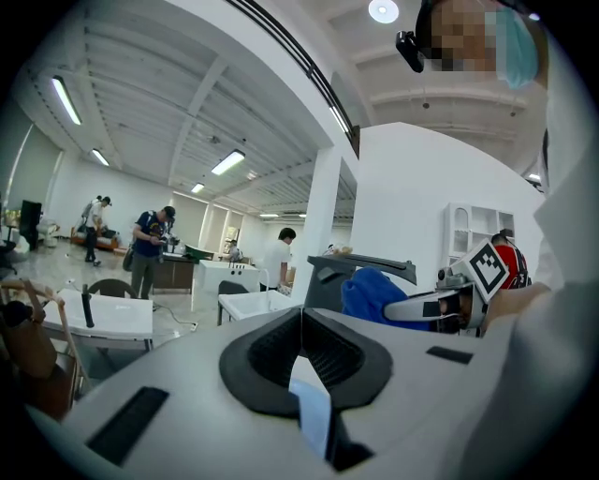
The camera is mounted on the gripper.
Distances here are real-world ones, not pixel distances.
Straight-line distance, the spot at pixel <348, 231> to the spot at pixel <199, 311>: 14 ft.
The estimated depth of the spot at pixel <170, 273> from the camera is 7 ft.
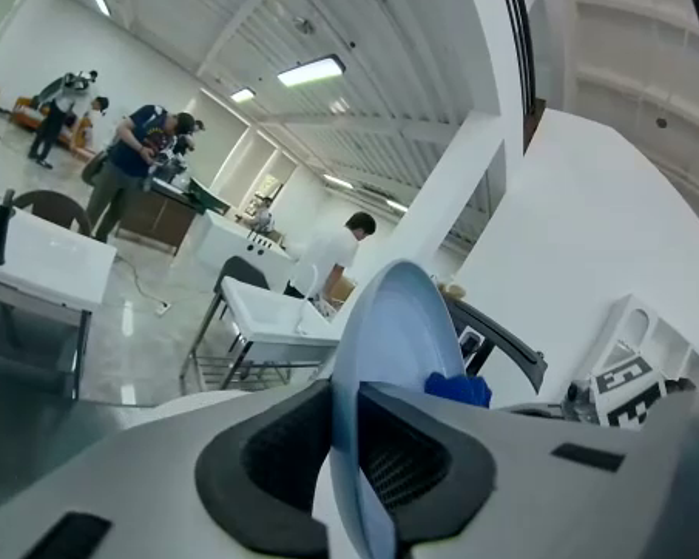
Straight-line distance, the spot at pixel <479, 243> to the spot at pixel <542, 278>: 2 ft.
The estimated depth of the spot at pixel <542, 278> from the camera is 6 ft.
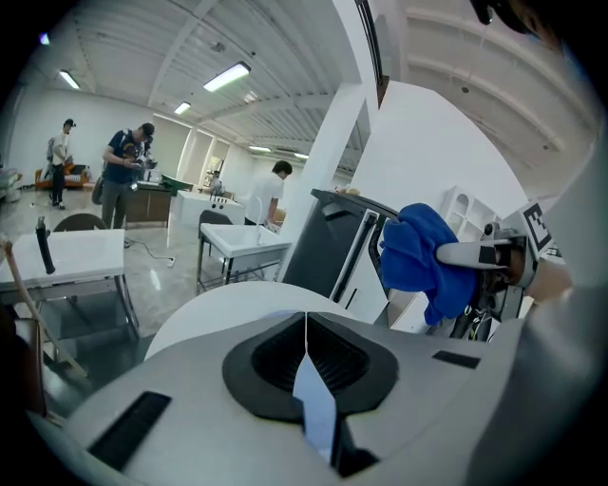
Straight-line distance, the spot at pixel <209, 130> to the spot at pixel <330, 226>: 19 ft.
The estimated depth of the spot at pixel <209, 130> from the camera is 12 ft.
